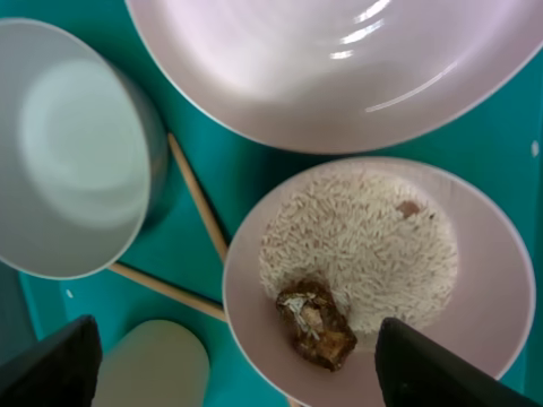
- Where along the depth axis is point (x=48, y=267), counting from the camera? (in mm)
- 178 mm
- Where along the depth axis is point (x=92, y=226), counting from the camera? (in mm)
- 207 mm
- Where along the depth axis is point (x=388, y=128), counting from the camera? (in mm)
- 165 mm
